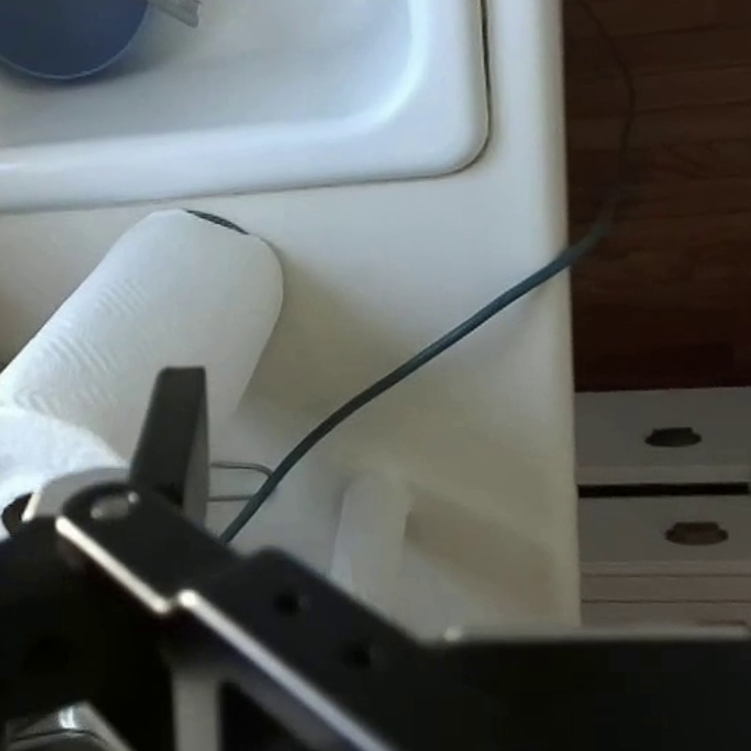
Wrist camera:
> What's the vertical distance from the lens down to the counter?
It's 66.6 cm up.
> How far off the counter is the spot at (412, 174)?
Its height is 0.0 cm.
